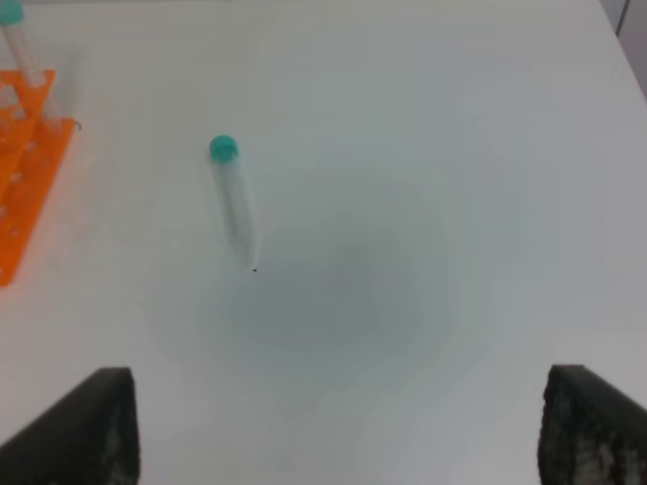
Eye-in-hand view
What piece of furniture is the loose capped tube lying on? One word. Table
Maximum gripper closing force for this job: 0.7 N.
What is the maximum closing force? 0.7 N
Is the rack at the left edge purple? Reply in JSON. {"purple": false, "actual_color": "orange"}
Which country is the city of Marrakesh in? Morocco
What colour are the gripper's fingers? The gripper's fingers are black.
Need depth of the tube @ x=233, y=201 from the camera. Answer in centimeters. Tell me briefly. Roughly 49.9 centimeters from the viewpoint.
